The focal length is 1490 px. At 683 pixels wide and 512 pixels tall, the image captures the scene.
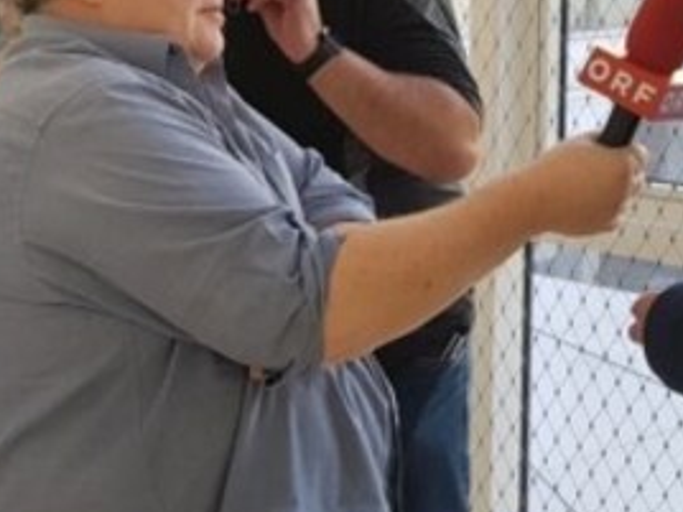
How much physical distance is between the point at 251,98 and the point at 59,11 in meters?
0.61

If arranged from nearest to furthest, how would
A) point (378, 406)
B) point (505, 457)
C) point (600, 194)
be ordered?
point (600, 194), point (378, 406), point (505, 457)

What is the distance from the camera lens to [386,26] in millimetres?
1874

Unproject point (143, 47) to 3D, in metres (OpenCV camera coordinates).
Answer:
(-0.17, -0.18, 1.26)

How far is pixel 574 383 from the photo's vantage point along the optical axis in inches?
124

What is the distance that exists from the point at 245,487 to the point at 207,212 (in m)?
0.24

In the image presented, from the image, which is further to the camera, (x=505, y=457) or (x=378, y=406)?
(x=505, y=457)

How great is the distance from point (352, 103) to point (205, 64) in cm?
39

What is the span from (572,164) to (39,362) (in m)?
0.45

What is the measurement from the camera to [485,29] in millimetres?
2945

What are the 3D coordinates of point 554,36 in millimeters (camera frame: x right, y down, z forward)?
(407, -425, 2930)

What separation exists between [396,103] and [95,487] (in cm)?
71

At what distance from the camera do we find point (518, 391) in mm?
3120

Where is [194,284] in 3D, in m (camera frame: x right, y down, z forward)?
(-0.11, 0.02, 1.14)

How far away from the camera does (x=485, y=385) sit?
122 inches

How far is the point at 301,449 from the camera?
1.29 meters

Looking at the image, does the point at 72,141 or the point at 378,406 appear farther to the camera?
the point at 378,406

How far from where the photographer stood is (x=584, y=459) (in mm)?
3193

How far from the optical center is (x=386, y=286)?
1.19 meters

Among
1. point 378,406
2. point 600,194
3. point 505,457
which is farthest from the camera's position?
point 505,457

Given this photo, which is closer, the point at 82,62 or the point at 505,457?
the point at 82,62

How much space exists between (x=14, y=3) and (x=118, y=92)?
8.6 inches

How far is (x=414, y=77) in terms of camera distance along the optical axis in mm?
1828
